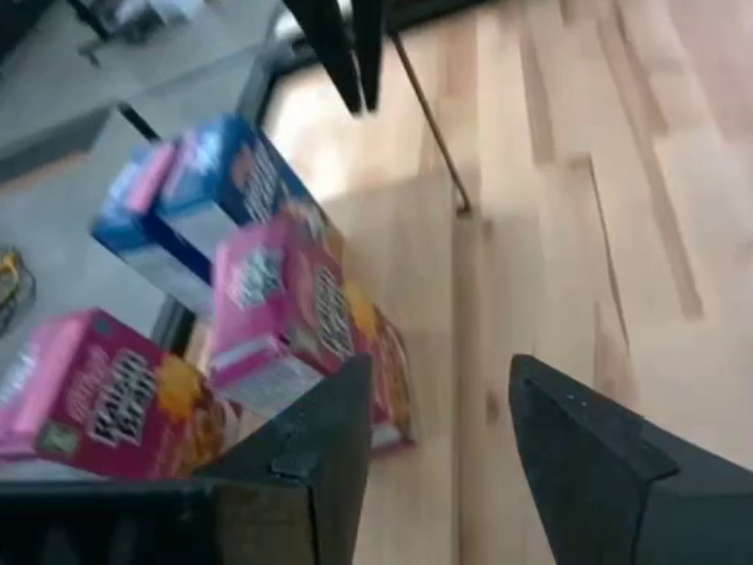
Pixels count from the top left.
Q: Move the end effector until it points at the Raisin Bran box seen at <107, 408> — how far in each direction, sideways and vertical in meters?
A: left 0.150 / down 0.083
Q: Is the Raisin Bran box seen at <107, 408> still farther away than 0.05 m along the line the tool tip is pointing? (yes/no)
A: Yes
